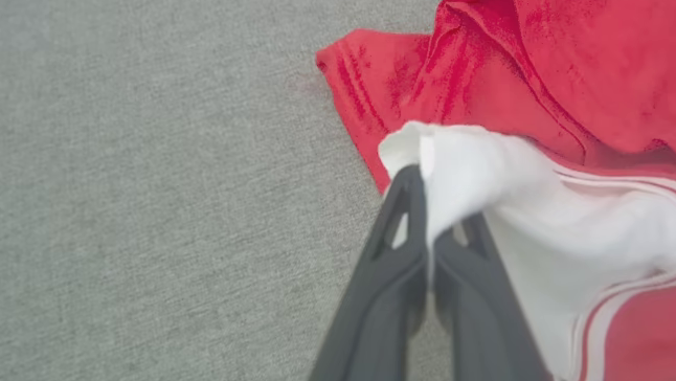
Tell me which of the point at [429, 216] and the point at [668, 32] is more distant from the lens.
I'd go with the point at [668, 32].
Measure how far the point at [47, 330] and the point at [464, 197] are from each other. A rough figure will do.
Looks like 20cm.
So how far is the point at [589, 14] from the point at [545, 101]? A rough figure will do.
~5cm
